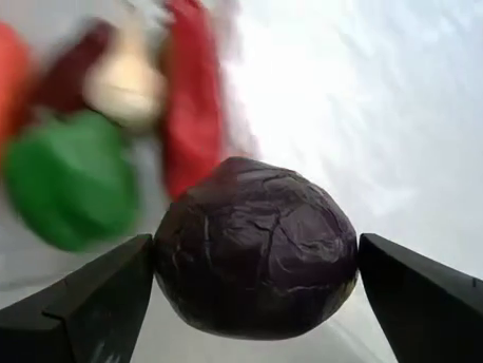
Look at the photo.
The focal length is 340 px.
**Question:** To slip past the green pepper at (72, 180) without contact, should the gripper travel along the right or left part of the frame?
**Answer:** right

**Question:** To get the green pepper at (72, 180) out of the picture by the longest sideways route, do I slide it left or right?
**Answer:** right

